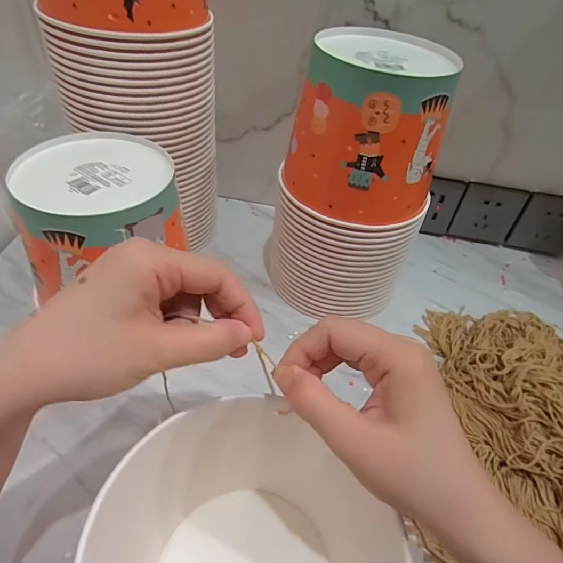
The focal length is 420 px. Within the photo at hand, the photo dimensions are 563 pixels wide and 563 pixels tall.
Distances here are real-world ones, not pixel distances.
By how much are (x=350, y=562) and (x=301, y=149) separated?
1.137ft

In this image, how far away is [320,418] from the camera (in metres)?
0.204

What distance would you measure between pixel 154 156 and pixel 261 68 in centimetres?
22.5

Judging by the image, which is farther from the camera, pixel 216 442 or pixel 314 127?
pixel 314 127

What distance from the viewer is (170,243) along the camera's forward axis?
373mm

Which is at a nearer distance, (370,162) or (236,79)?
(370,162)

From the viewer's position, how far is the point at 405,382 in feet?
0.668

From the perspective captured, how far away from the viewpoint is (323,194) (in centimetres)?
39.4

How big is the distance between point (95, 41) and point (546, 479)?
52.9cm

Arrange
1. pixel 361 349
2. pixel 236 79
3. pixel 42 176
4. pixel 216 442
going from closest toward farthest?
1. pixel 361 349
2. pixel 216 442
3. pixel 42 176
4. pixel 236 79

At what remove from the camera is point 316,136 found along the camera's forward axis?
0.372m

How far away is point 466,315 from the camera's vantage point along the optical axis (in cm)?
52.0

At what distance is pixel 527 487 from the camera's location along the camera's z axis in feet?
1.104

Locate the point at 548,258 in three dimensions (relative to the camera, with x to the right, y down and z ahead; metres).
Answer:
(0.401, -0.034, 0.625)

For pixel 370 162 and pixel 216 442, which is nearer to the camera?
pixel 216 442

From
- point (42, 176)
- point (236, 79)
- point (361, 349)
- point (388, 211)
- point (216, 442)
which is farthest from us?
point (236, 79)

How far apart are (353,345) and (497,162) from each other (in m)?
0.442

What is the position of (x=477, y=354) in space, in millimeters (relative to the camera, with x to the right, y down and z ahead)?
(204, 76, 432)

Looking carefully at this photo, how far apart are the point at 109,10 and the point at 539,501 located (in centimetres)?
52.7

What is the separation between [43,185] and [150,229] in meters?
0.090

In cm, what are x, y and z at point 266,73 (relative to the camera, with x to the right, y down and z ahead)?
(-1.9, -26.1, 52.2)

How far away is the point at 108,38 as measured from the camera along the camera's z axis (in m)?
0.357

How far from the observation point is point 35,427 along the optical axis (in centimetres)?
37.3
